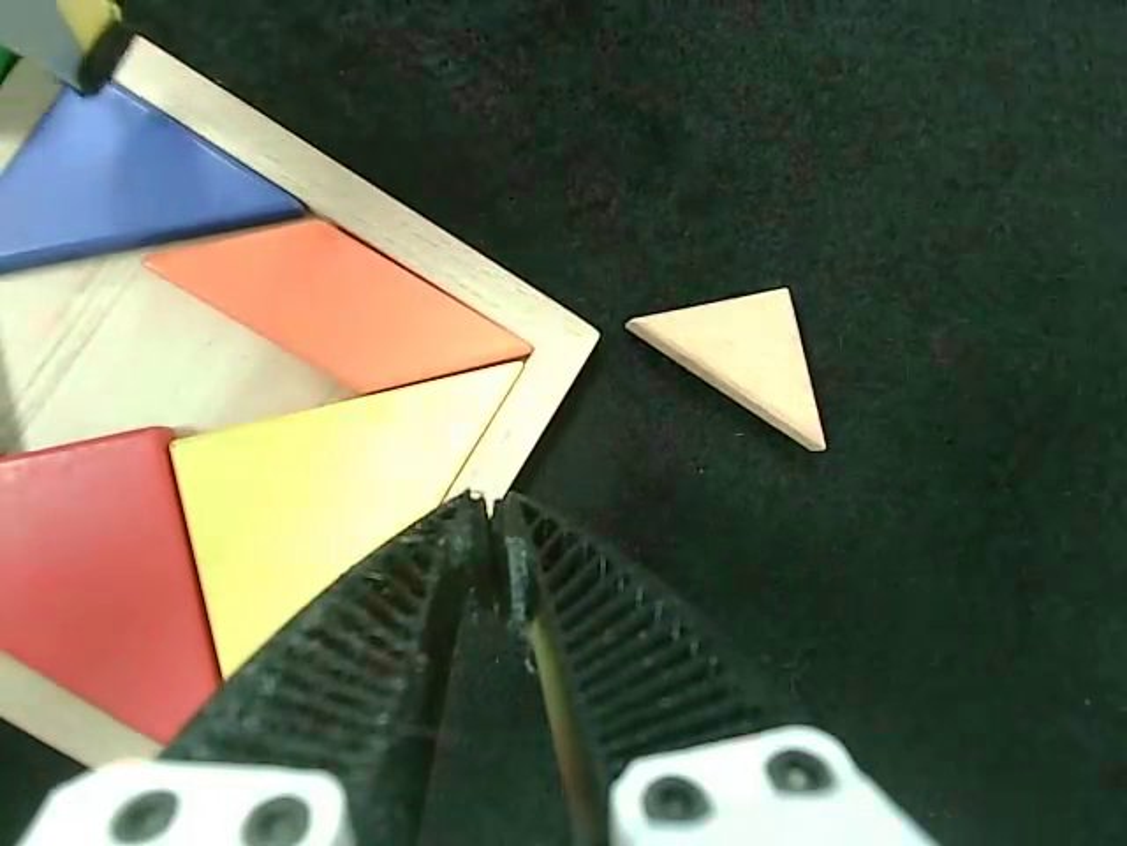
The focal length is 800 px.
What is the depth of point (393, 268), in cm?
16.1
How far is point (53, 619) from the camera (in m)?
0.148
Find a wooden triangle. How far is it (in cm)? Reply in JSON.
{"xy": [740, 362], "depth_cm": 16.8}
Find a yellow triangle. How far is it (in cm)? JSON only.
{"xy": [335, 494], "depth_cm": 15.6}
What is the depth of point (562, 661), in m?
0.097
